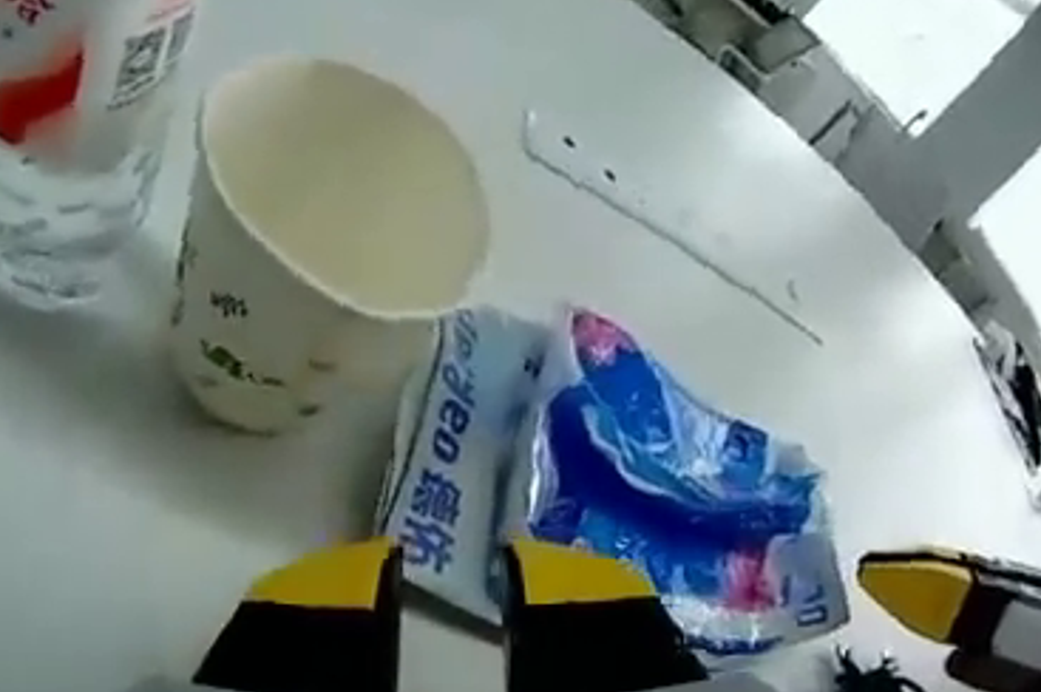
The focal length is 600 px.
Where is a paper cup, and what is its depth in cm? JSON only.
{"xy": [336, 231], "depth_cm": 16.3}
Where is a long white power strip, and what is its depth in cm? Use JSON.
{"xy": [551, 146], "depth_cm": 35.8}
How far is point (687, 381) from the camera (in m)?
0.280
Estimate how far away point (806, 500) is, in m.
0.192
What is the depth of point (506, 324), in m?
0.219
